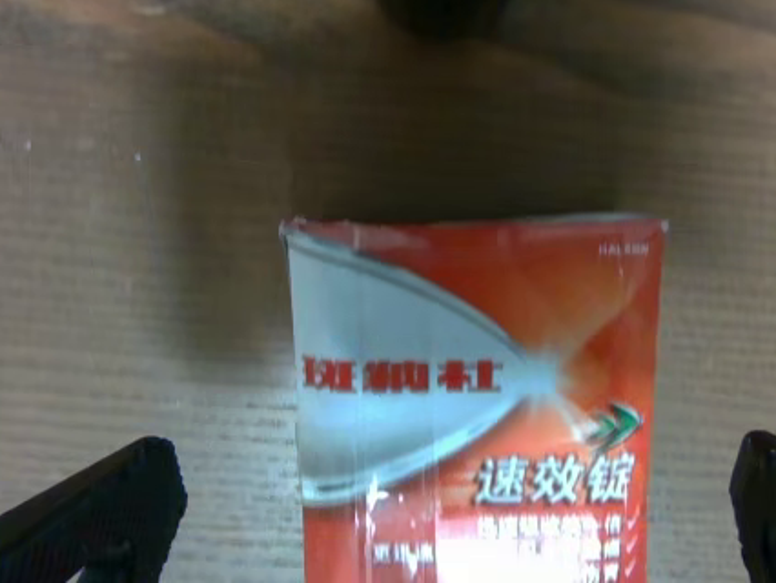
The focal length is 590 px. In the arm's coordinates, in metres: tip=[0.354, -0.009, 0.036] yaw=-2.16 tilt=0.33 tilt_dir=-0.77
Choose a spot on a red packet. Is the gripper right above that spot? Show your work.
Red packet: pixel (478, 325)
Spot straight below the gripper: (434, 435)
Offset right in the picture ~ 0.007 m
Offset up in the picture ~ 0.020 m
Picture right, in the arm's axes = (cos(yaw), sin(yaw)) = (cos(-2.16), sin(-2.16)) = (-0.556, -0.831)
Picture up, in the arm's axes = (-sin(yaw), cos(yaw)) = (0.831, -0.556)
Move = offset right * picture right + offset up * picture up = 0.007 * (-0.556, -0.831) + 0.020 * (0.831, -0.556) = (0.013, -0.017) m
New position = tip + move = (0.354, -0.009) + (0.013, -0.017) = (0.367, -0.026) m
Length of the move = sqrt(0.013**2 + (-0.017)**2) = 0.021 m
Lined up (within 0.02 m)? 0.021 >= 0.02, so no
